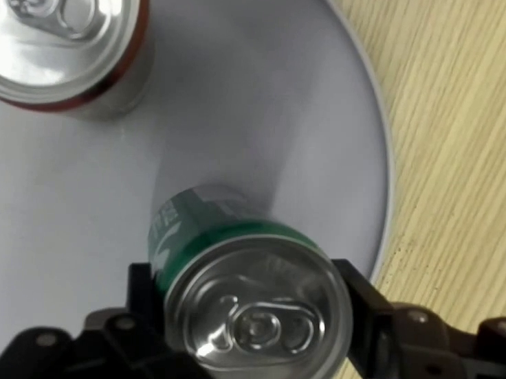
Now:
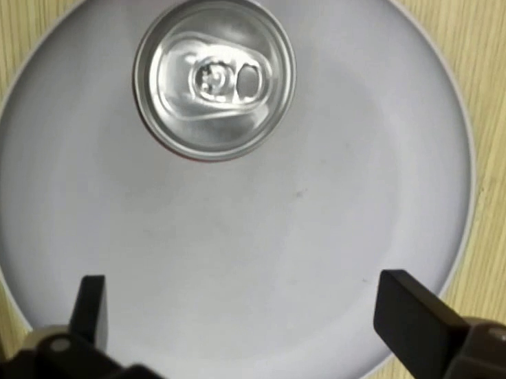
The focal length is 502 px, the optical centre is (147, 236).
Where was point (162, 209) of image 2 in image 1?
[35, 186]
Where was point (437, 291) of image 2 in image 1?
hidden
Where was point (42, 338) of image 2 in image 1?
on the gripper
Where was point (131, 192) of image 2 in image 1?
[3, 158]
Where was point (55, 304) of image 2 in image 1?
out of view
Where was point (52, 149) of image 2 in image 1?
out of view
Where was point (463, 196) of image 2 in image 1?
[373, 249]
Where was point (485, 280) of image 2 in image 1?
hidden
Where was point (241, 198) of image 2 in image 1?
[128, 195]
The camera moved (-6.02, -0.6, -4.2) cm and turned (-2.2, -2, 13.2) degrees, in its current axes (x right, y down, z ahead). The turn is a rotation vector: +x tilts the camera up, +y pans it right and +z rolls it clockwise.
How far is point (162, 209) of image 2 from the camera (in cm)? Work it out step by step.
Match in image 1: (35, 186)
Lens distortion: small
With the camera's turn undone = (35, 186) rotated by (2.2, 2, -13.2) degrees = (42, 192)
Parallax in x = 42 - 162 = -120 px
Pixels from centre = 42 - 147 = -105 px
Depth = (focal length * move right - pixels from centre * move ahead) / parallax = (502 * (-6.02) - (-105) * (-4.2)) / (-120) = (-3022.04 - 441) / (-120) = -3463.04 / (-120) = 28.9 cm
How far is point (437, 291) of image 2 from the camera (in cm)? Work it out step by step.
Match in image 1: hidden, so can't triangulate
Depth by eye ~ 28.8 cm
